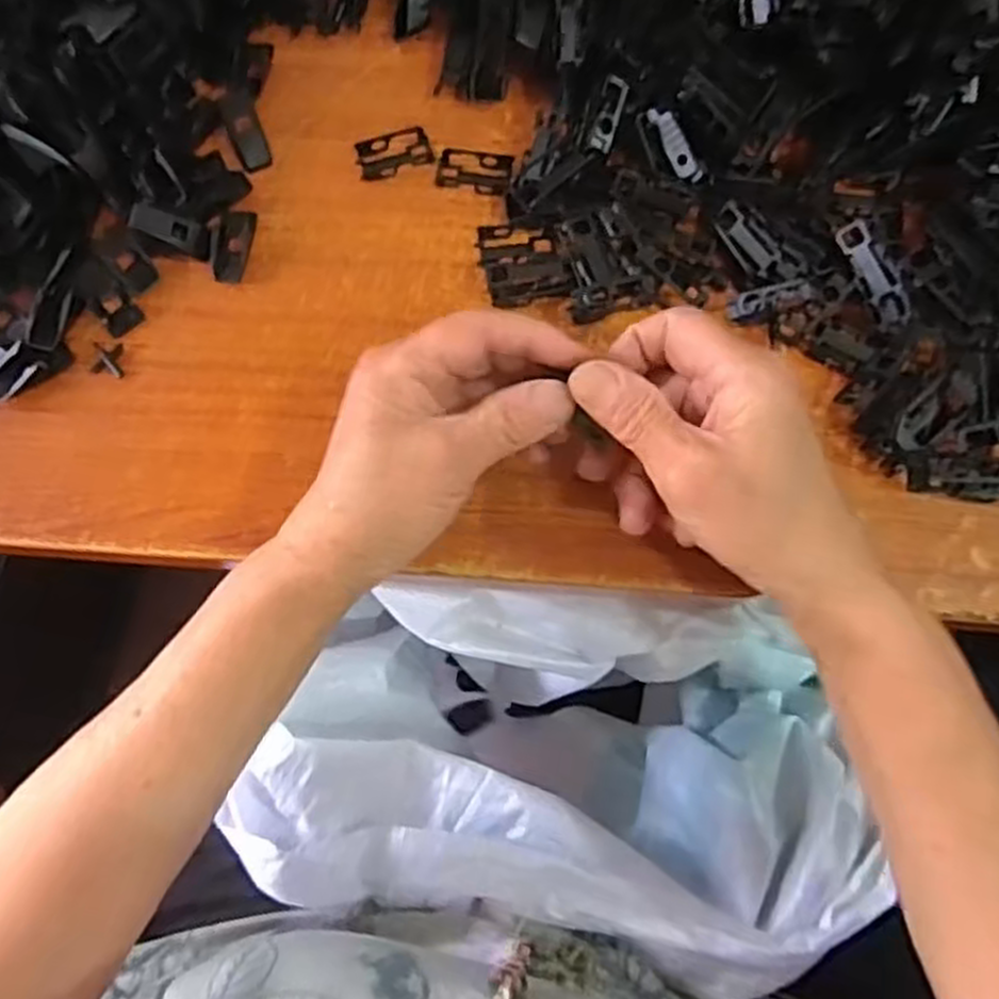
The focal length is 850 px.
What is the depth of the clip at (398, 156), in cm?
44.6
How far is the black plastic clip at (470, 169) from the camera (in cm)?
44.0
